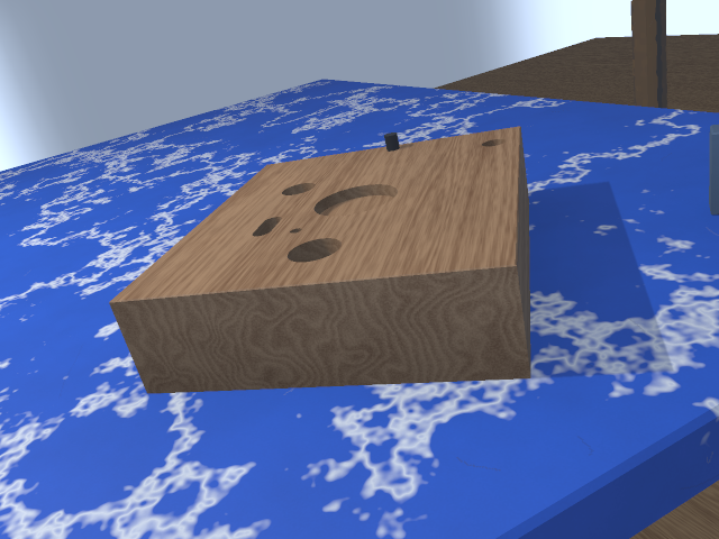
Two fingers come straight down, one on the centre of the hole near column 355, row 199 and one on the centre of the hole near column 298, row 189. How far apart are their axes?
Roughly 0.050 m
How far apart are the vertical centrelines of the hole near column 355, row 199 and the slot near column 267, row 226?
Roughly 0.044 m
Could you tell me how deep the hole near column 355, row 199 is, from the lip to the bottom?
Roughly 0.006 m
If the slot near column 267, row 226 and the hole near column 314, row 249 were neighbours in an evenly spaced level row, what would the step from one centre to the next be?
Roughly 0.049 m
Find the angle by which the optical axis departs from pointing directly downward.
Roughly 66°
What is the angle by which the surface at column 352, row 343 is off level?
Roughly 90°
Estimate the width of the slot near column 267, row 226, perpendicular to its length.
Roughly 0.009 m
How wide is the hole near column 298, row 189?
Roughly 0.019 m
